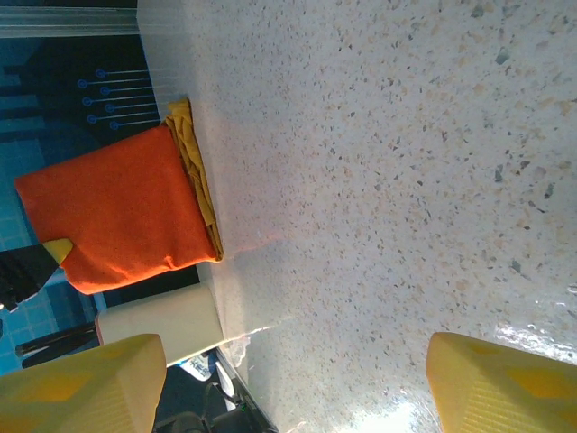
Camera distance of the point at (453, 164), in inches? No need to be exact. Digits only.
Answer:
5
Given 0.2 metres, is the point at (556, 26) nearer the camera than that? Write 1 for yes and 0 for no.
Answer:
1
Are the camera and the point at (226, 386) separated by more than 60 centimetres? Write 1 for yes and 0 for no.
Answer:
1
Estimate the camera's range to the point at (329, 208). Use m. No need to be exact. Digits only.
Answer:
0.22
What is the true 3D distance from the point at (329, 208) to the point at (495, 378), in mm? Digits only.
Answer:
159
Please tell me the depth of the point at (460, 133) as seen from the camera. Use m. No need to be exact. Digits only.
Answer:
0.13
